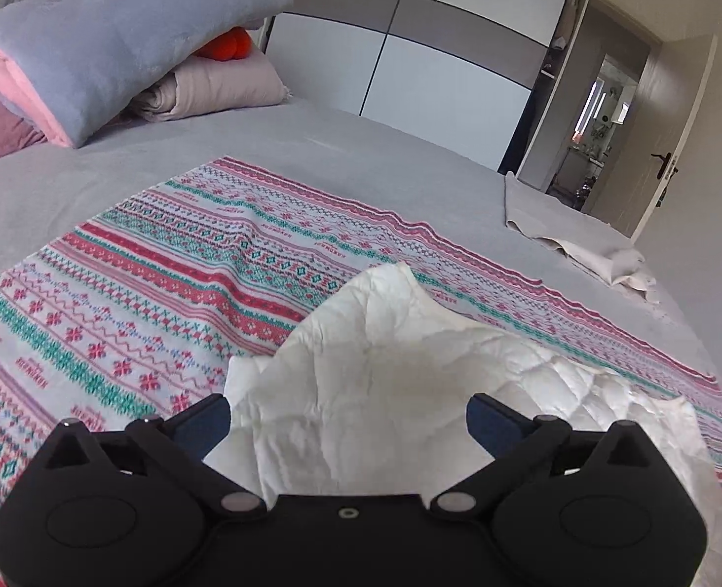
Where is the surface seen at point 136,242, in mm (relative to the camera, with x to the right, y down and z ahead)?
(-234, -57, 331)

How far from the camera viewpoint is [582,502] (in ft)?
0.168

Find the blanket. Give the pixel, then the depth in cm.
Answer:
(148, 293), 28.0 cm

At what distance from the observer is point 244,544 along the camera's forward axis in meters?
0.046

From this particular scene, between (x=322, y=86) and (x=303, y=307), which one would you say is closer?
(x=303, y=307)

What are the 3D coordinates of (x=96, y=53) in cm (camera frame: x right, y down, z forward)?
(-47.7, -45.5, 43.1)

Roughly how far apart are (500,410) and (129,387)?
0.225 metres

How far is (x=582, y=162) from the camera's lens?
3831 millimetres

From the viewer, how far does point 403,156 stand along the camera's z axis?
0.954 metres

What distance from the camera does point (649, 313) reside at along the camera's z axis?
27.25 inches

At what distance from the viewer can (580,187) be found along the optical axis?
3871 millimetres

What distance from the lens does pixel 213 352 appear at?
250mm

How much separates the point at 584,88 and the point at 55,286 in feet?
13.694

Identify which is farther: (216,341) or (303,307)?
(303,307)

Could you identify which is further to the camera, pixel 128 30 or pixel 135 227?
pixel 128 30

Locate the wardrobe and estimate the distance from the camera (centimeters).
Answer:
(429, 65), 173.9 centimeters

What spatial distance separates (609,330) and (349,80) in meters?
1.956

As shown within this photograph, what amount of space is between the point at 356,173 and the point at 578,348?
0.519m

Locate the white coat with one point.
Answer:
[380, 371]

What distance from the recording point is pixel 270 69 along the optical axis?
100.9 cm
